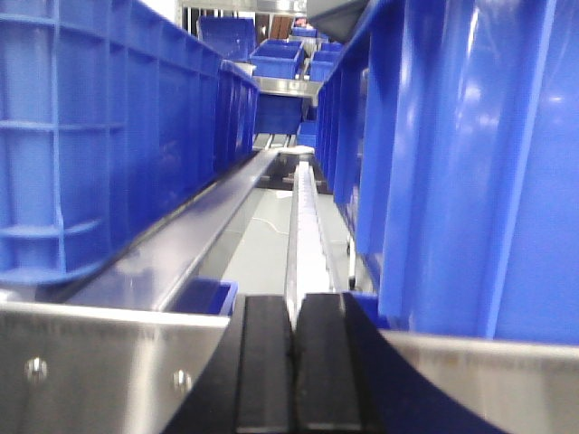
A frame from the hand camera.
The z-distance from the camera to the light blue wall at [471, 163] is 18 cm.
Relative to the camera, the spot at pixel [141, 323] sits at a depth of 20 cm.
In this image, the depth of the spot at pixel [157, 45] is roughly 33 cm.
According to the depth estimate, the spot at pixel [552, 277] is 19 cm from the camera.
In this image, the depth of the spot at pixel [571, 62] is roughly 15 cm.
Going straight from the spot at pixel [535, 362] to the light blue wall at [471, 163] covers 9 cm.
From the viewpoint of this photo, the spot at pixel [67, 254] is 24 cm away.
